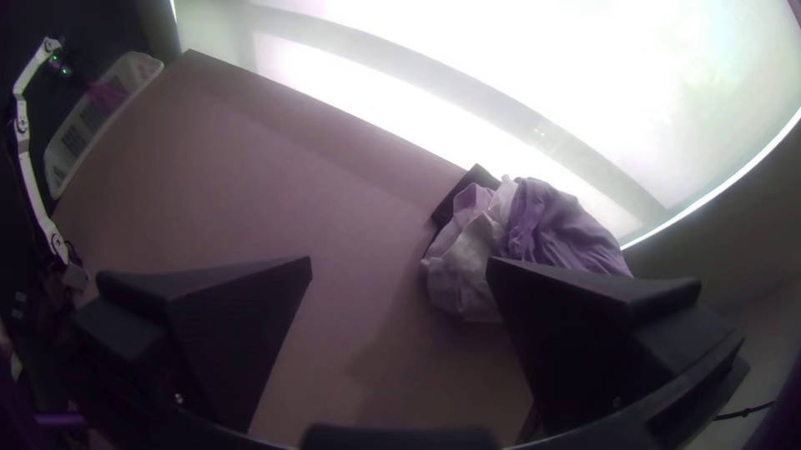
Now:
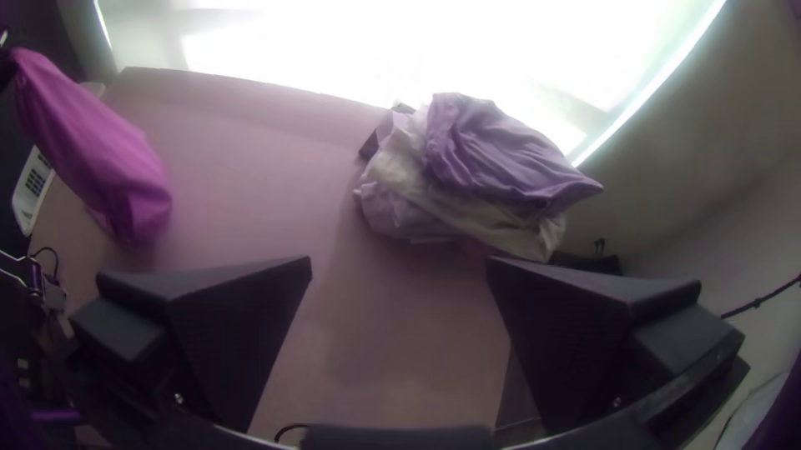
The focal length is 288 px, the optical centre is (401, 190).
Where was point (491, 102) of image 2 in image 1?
[574, 199]
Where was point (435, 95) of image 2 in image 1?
[524, 182]
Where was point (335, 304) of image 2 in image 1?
[379, 366]
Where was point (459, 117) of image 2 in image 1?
[544, 213]
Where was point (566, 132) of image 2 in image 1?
[624, 218]
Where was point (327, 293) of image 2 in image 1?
[373, 355]
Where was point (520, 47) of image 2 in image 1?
[607, 132]
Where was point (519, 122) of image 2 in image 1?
[593, 220]
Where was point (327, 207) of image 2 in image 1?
[389, 269]
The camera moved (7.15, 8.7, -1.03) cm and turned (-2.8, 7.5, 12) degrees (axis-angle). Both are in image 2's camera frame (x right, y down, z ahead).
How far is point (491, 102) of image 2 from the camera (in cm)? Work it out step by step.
In image 1: (574, 199)
Lens distortion: too large to triangulate
Estimated depth ≈ 44.2 cm
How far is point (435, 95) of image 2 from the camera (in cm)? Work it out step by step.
In image 1: (524, 182)
Lens distortion: too large to triangulate
Estimated depth ≈ 44.0 cm
